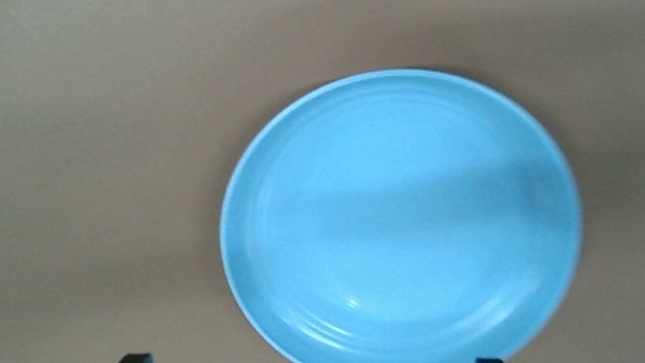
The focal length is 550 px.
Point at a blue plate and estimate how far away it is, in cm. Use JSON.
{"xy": [399, 220], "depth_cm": 31.8}
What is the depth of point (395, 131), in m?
0.299
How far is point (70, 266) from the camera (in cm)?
33.2
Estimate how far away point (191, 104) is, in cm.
29.8
